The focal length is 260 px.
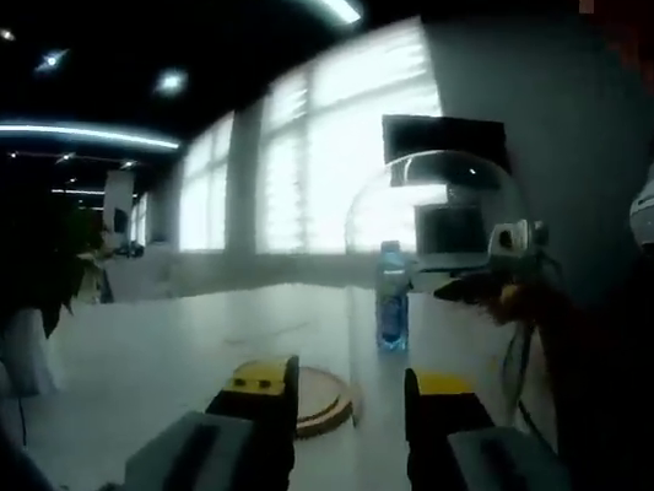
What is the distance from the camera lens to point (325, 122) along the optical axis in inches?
78.03

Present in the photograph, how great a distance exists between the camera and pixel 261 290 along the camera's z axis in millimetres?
1268

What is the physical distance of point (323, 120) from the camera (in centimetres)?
200.1

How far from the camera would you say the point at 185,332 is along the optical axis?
22.55 inches

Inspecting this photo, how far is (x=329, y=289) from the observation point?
4.125ft

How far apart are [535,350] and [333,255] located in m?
1.607

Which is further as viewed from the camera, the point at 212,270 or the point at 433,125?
the point at 212,270

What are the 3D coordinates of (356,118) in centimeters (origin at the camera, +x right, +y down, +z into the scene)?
(20.4, -96.8, 179.9)

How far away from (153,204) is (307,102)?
4.006 meters

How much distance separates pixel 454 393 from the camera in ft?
0.256

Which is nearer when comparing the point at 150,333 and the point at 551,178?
the point at 150,333

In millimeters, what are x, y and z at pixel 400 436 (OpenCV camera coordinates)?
(72, 204, 213)

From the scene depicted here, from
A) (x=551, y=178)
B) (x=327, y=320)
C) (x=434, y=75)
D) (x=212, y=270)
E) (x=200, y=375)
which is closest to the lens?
(x=200, y=375)

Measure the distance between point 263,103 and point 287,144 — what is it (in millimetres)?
802

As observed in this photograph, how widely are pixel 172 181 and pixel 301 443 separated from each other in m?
5.052

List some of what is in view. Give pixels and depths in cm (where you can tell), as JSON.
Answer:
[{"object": "white table", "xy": [179, 345], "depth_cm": 47.8}, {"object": "blue-labelled Mizone bottle", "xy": [390, 314]}]

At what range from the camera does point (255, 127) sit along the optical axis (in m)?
2.586

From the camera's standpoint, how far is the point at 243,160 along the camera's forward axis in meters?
2.680
